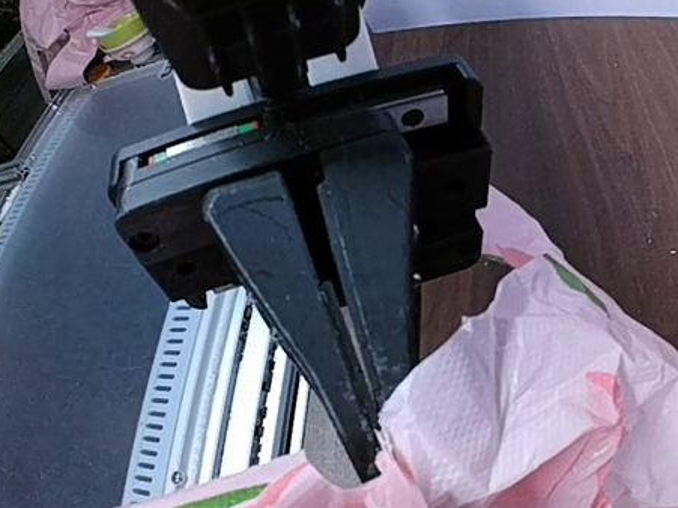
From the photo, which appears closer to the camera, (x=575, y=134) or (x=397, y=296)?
(x=397, y=296)

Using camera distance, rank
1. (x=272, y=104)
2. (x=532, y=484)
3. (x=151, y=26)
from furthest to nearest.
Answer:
(x=272, y=104), (x=532, y=484), (x=151, y=26)

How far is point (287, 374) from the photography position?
15.04 inches

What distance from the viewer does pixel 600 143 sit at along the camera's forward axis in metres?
0.42

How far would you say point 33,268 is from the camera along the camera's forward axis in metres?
0.55

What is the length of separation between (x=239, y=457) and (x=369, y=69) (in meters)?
0.31

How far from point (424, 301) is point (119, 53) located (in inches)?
26.47

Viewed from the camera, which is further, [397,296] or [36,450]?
[36,450]

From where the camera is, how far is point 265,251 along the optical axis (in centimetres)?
10.4

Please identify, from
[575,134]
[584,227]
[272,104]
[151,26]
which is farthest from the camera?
[575,134]

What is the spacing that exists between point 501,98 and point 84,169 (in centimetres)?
53.5

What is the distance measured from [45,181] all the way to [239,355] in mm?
467

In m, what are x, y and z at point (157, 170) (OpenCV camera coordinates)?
(-0.044, -0.020, 0.118)

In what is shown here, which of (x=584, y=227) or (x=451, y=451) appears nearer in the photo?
(x=451, y=451)

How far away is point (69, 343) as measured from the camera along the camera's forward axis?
465 mm

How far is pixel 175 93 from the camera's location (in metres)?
0.67

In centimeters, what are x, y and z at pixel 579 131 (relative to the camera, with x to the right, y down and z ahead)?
(22.6, -11.9, 43.9)

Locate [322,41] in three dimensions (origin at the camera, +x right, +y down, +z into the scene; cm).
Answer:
(-0.4, -3.7, 8.5)

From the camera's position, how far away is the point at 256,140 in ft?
0.39

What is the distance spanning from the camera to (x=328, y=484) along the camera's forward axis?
90 mm

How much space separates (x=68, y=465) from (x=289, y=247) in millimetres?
412

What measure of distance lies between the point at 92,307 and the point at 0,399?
0.501 feet

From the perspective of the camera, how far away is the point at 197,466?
35.7 centimetres
